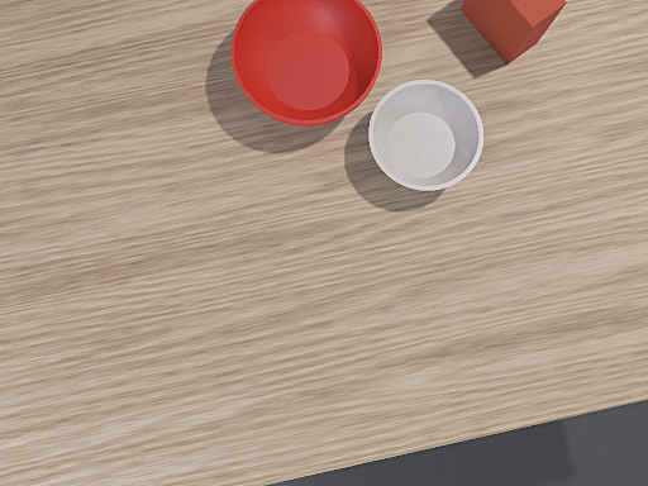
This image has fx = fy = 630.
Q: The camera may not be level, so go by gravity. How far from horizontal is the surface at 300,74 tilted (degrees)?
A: 0
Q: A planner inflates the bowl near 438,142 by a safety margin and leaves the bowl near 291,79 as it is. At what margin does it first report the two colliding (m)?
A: 0.011
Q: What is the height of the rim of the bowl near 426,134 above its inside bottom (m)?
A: 0.028
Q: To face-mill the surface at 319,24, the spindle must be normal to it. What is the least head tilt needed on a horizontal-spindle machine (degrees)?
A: 48
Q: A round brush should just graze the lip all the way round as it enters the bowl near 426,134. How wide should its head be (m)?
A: 0.088
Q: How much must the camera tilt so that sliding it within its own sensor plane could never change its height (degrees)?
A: 8
